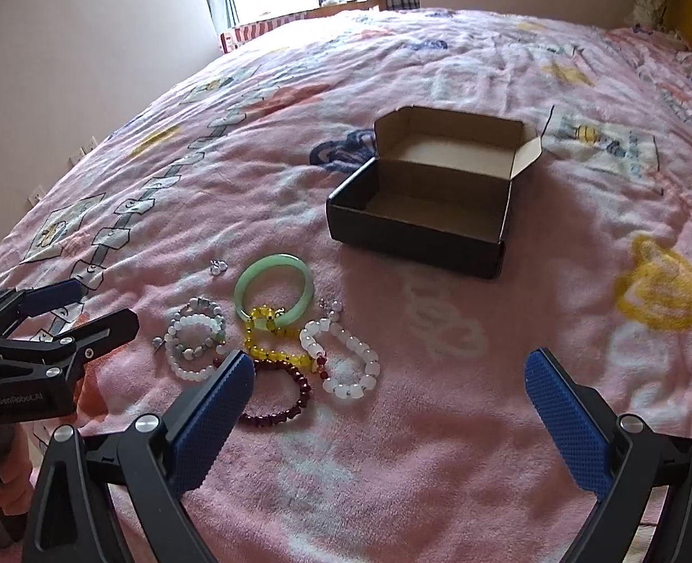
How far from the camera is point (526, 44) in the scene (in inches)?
26.07

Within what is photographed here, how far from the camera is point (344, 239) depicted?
11.69 inches

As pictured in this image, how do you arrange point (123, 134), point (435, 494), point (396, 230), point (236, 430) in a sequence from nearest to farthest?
point (435, 494)
point (236, 430)
point (396, 230)
point (123, 134)

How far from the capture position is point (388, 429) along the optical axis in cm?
20.1

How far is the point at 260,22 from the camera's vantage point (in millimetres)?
1813

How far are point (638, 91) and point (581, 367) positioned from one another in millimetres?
689

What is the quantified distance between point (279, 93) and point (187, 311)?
48.6 centimetres

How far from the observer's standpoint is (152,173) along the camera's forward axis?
0.503m

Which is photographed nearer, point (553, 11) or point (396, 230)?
point (396, 230)

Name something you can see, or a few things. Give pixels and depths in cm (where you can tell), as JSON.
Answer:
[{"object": "dark red bead bracelet", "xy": [279, 400]}, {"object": "yellow bead bracelet", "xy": [270, 339]}, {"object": "open black box", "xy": [427, 201], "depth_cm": 33.5}, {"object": "green jade bangle", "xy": [274, 287]}]

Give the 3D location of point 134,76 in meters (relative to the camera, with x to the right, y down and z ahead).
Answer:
(-1.209, -1.069, 1.345)

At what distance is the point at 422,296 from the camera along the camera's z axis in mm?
259

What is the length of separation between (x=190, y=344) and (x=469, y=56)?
30.46 inches

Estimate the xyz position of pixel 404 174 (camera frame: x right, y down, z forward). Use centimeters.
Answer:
(5.9, -11.0, 33.4)

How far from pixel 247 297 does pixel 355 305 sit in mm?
100

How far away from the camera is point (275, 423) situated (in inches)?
8.58

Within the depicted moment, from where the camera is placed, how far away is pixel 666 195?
0.264 metres

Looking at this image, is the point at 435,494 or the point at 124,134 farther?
the point at 124,134
